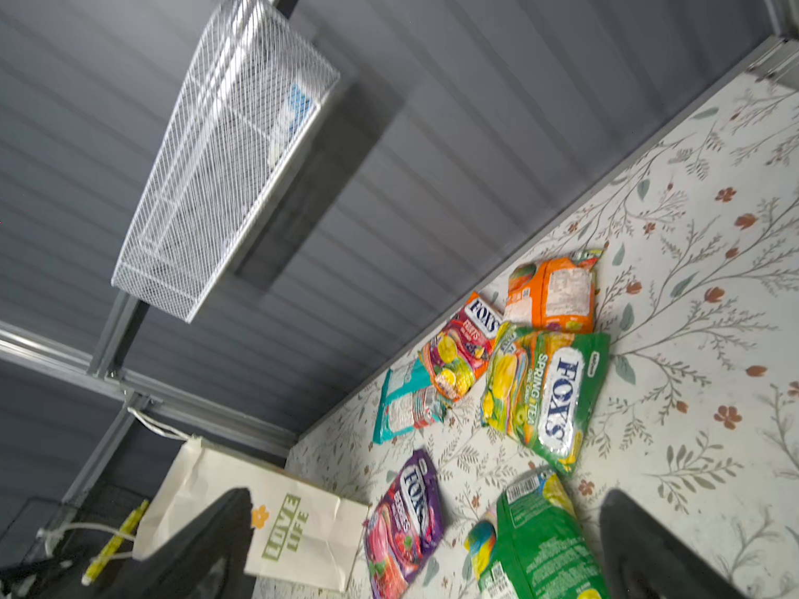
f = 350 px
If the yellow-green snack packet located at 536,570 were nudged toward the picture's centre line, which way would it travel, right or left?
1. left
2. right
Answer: 1
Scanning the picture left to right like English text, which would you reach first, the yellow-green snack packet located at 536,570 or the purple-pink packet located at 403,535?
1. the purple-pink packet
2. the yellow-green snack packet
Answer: 1
